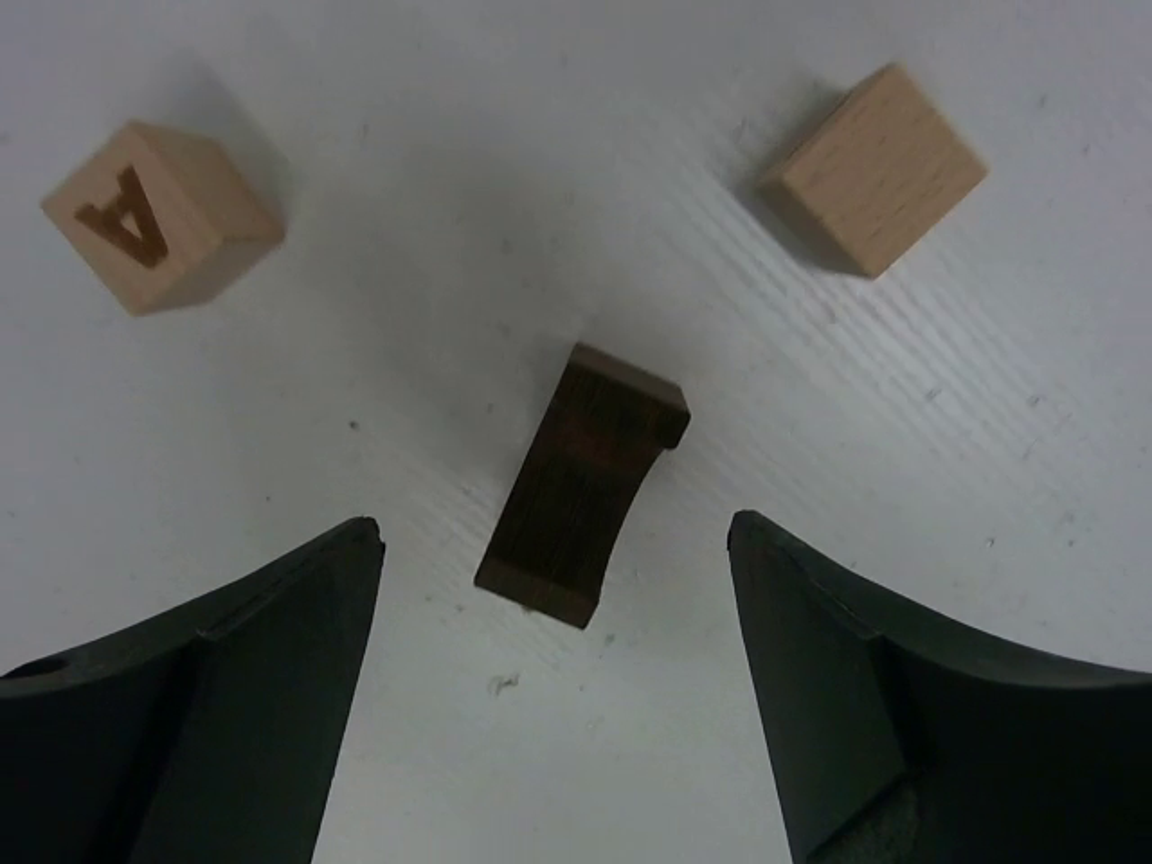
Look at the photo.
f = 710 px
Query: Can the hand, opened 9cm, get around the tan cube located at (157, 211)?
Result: yes
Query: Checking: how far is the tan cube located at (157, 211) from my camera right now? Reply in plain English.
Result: That's 14.9cm.
